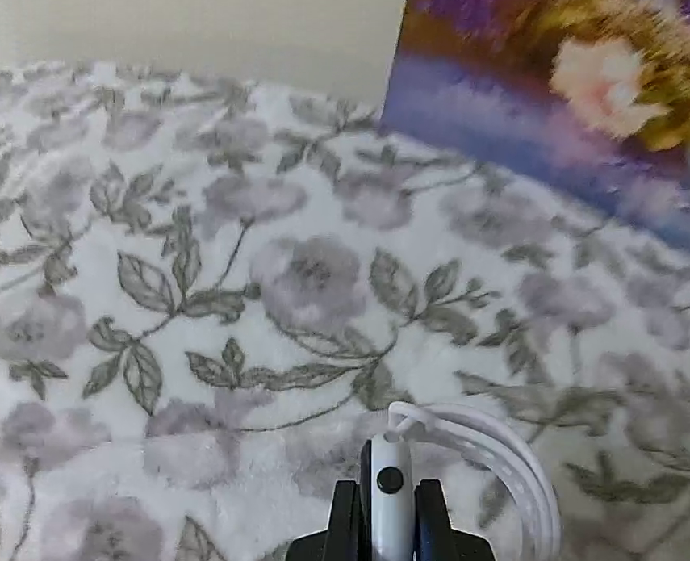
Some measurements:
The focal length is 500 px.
Say which is nearer to the lens: the white smartwatch located at (390, 525) or the floral blanket located at (102, 299). Reply in plain English. Answer: In the depth comparison of the white smartwatch located at (390, 525) and the floral blanket located at (102, 299), the closer one is the white smartwatch.
Distance of the surface at (7, 115) from camera < 0.31 m? Write 1 for yes and 0 for no. Answer: 0
Give the depth of the surface at (283, 332) relative to the camera. [meters] Reply in plain English. Answer: From the viewpoint of this photo, the surface at (283, 332) is 0.263 m away.
Is the surface at (412, 287) nearer to the point the photo was taken from than the surface at (201, 367)? Write 1 for yes and 0 for no. Answer: 0
How much distance separates the camera from the surface at (583, 33)? [meters] Reply in plain English. Answer: The distance between the lens and the surface at (583, 33) is 0.283 m.
So how far is the surface at (412, 287) from the surface at (283, 332)? [meters] Reply in plain English. Answer: The estimated distance from the surface at (283, 332) to the surface at (412, 287) is 0.080 m.
